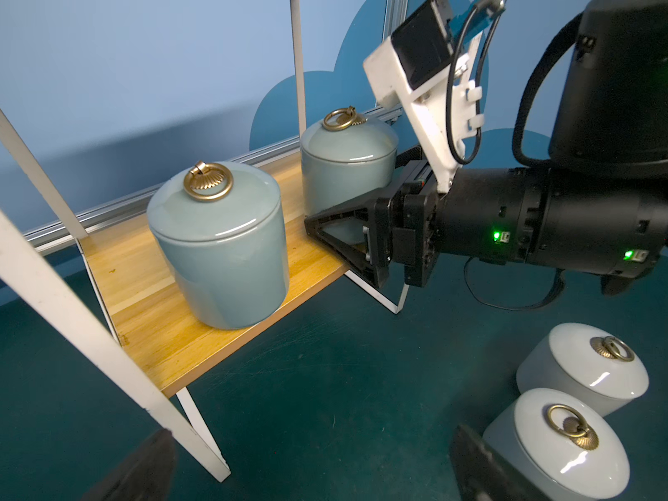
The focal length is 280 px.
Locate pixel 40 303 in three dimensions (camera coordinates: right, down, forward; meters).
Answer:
(-0.104, 0.017, 0.090)

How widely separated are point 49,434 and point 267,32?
2.086 ft

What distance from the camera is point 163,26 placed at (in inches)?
16.25

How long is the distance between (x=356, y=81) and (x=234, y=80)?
13.10 inches

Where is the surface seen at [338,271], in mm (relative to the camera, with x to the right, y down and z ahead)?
(3, 17, 226)

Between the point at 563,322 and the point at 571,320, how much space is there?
1.2cm

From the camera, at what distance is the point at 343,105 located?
2.404 feet

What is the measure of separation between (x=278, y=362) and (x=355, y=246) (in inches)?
7.21

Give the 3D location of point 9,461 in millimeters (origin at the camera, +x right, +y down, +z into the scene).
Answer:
(-325, 196, 240)

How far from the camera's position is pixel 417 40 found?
0.159m

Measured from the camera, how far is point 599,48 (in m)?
0.130

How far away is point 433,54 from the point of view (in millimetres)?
159

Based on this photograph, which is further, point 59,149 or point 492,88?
point 492,88

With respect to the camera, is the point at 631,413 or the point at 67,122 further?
the point at 67,122

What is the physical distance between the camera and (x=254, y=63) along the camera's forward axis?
532 millimetres

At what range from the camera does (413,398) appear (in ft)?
1.018

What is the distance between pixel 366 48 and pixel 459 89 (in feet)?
2.096

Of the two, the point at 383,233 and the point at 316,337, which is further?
the point at 316,337

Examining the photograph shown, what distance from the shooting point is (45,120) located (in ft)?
1.186

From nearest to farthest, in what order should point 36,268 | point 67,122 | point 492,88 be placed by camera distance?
point 36,268
point 67,122
point 492,88

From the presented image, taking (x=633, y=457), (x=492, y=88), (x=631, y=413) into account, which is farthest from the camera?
(x=492, y=88)

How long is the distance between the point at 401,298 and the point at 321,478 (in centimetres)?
21.0

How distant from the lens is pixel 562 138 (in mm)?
154
